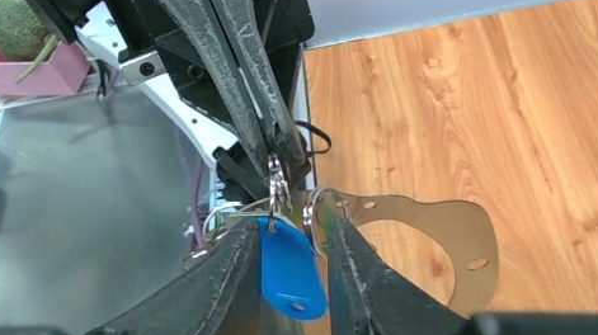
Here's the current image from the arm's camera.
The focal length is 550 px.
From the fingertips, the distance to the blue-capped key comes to 1.0 inches.
